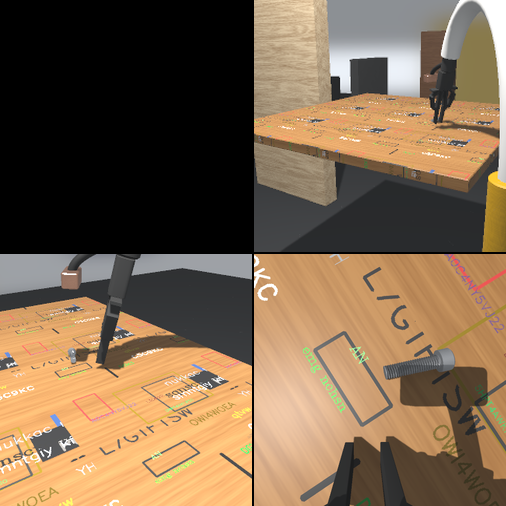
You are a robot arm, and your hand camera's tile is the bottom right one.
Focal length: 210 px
Going by depth from the camera, is the spot at pixel (x=491, y=307) the nearer one relative to the spot at pixel (x=283, y=458)? no
What distance is the bolt at (x=435, y=361) from the camera at? (in metres) Roughly is fine. 0.14
What distance separates the spot at pixel (x=479, y=427) from the camera? (in metres) Roughly is fine. 0.15
Depth of the spot at pixel (x=428, y=313) from the viewer? (in metres) Roughly is fine. 0.15
Quick one: depth of the spot at pixel (x=349, y=390)? (in metres) Roughly is fine. 0.14
From where this photo was taken, how far away is the spot at pixel (x=500, y=502)? (in metres) Roughly is fine. 0.15
